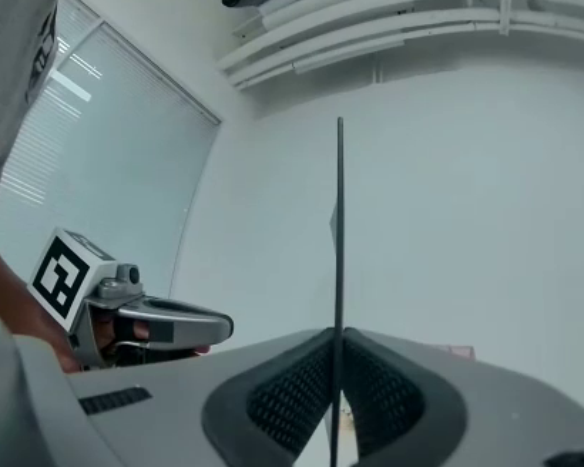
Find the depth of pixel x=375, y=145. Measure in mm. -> Depth: 1035 mm.
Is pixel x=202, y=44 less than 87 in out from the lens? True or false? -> true
